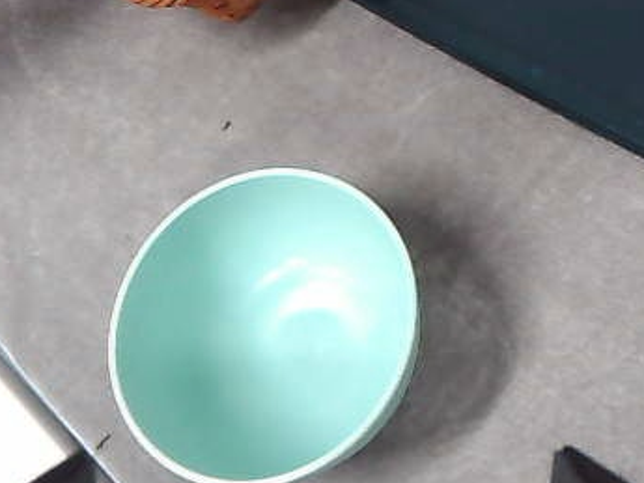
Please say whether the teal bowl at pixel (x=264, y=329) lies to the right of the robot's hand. no
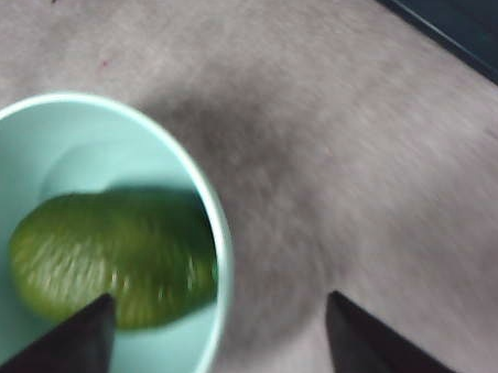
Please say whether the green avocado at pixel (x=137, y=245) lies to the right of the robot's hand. no
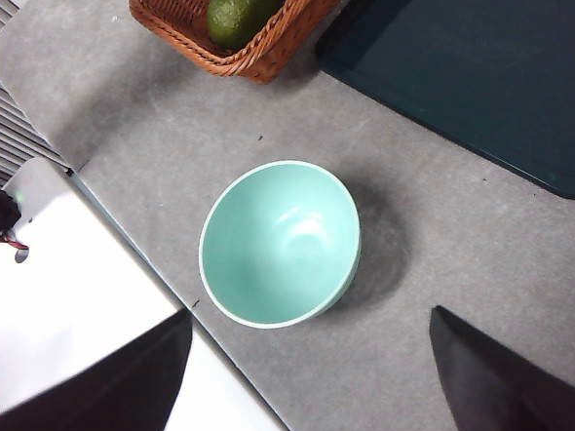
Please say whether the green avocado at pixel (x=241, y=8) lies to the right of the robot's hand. no
